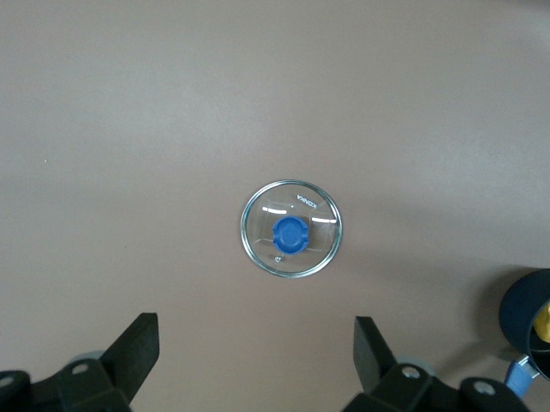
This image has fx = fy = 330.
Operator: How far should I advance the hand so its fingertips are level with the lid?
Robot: 36.1 cm.
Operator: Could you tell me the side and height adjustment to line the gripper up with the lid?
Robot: Right by 3.3 cm, then up by 0.1 cm.
